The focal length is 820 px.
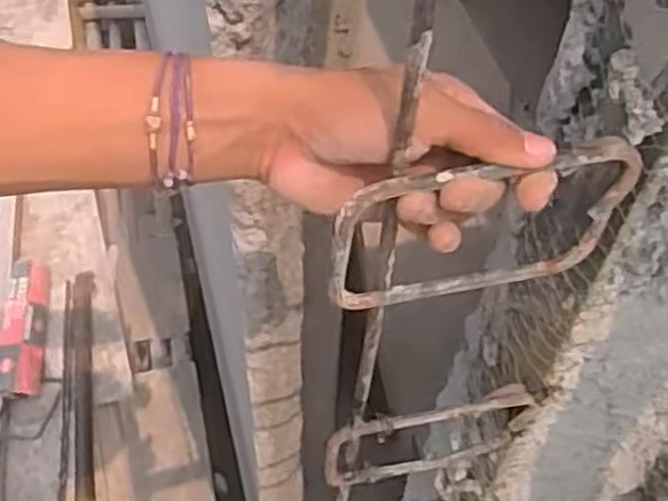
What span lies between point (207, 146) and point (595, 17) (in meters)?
0.200

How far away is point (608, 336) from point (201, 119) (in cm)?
29.5

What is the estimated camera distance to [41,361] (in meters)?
1.521

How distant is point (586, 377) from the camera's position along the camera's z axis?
1.827ft

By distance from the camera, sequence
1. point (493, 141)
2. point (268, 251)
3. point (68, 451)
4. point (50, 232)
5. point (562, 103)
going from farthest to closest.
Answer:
1. point (50, 232)
2. point (68, 451)
3. point (268, 251)
4. point (562, 103)
5. point (493, 141)

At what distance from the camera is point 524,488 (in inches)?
27.64

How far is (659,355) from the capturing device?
1.744ft

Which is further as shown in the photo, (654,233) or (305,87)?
(654,233)

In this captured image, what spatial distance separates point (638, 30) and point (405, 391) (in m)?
0.719

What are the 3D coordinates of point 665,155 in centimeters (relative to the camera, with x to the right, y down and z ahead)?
(15.3, -4.4, 38.0)

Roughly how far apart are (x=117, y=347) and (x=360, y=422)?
1.108m

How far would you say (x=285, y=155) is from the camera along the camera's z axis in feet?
1.207

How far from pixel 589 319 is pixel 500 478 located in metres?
0.250

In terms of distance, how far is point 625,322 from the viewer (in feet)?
1.632

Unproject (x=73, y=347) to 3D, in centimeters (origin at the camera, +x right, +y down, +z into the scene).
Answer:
(-48.9, 18.3, 154.4)

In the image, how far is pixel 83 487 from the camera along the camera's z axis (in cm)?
139.0

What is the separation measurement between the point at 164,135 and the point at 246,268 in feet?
1.843

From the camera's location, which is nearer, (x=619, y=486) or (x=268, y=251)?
(x=619, y=486)

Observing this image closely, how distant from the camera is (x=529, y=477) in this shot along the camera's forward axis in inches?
27.20

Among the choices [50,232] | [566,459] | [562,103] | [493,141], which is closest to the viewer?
[493,141]

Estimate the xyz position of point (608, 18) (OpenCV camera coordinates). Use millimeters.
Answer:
(131, -111, 393)

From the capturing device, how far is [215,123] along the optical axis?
35.9 centimetres

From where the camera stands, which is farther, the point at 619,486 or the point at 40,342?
the point at 40,342
